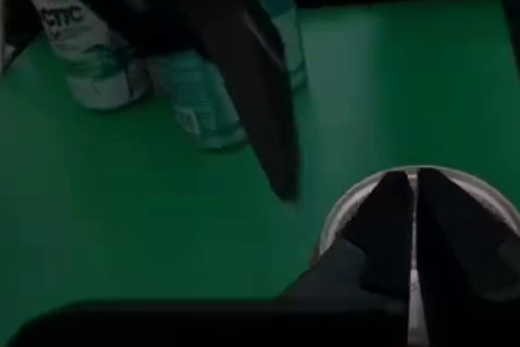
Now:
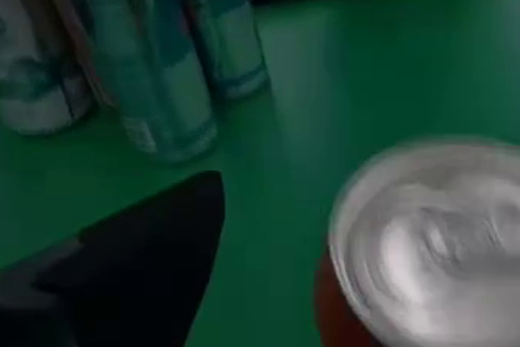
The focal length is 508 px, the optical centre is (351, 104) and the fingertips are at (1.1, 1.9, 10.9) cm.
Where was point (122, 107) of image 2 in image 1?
[175, 94]
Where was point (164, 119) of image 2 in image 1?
[210, 109]
